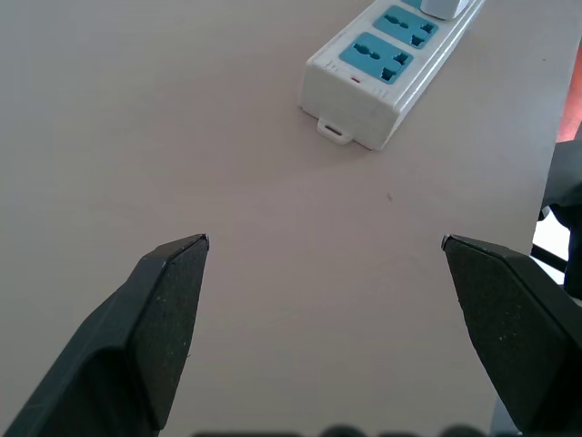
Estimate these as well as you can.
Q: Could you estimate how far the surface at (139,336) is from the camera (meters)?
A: 0.061 meters
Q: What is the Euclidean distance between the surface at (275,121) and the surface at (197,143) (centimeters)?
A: 4.9 centimeters
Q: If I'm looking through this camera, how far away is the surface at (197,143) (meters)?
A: 0.199 meters
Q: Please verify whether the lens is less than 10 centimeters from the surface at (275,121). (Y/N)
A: N
